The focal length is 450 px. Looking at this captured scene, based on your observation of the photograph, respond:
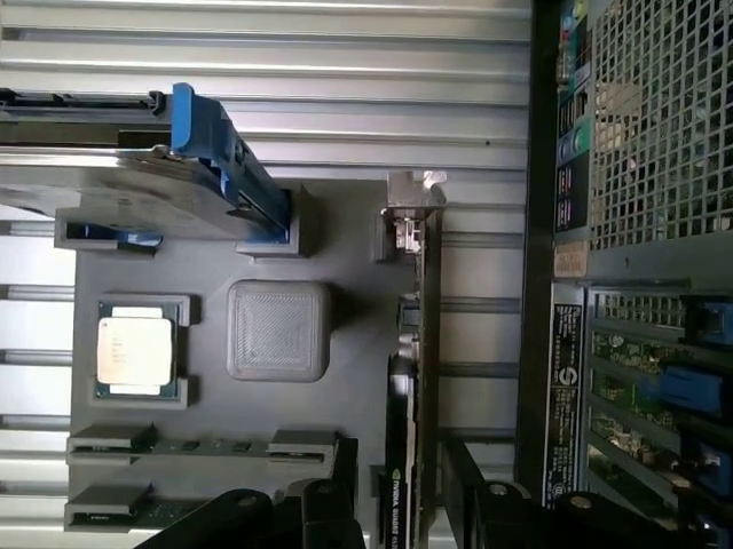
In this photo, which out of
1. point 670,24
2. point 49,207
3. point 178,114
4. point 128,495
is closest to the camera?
point 178,114

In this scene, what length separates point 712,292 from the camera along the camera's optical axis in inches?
5.33

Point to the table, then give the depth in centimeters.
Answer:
[288, 69], 27.6 centimeters

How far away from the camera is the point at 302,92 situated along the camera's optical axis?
0.276m

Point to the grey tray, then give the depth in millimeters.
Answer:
[345, 263], 267 millimeters

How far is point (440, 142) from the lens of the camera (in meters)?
0.274

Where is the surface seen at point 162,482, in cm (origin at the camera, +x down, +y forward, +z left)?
(12.0, 26.4, 12.0)

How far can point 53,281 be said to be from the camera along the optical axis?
0.898 ft

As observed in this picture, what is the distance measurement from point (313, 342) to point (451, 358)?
0.536ft

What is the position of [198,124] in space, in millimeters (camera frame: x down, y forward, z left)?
(-38, 110, 41)

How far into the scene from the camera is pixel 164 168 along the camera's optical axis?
0.127 metres

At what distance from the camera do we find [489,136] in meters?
0.274

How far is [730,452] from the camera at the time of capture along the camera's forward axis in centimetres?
12.4

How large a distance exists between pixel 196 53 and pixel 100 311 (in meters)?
0.167

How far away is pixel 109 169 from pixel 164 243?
151mm

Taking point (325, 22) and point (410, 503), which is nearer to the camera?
point (410, 503)

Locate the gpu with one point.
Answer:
[426, 344]

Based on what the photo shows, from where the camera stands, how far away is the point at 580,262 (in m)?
0.223

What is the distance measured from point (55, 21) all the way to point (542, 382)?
0.368m

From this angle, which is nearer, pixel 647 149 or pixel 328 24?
pixel 647 149
